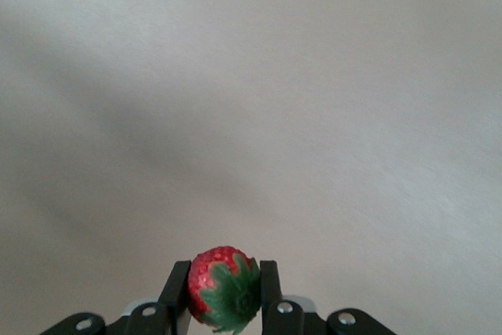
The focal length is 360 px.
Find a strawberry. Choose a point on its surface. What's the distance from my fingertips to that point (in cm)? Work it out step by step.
Where the fingertips would meet: pixel (226, 282), depth ≈ 16.4 cm
Strawberry: pixel (222, 289), depth ≈ 13.1 cm
Forward = object depth - fingertip depth = 13.1 - 16.4 = -3.3 cm
Right of the fingertips ≈ 0.1 cm
Down from the fingertips ≈ -0.9 cm
Distance = sqrt(forward^2 + right^2 + down^2) = sqrt((-3.3)^2 + 0.1^2 + (-0.9)^2) = 3.4 cm
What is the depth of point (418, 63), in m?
0.313
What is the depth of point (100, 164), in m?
0.346
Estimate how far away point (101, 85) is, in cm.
34.3
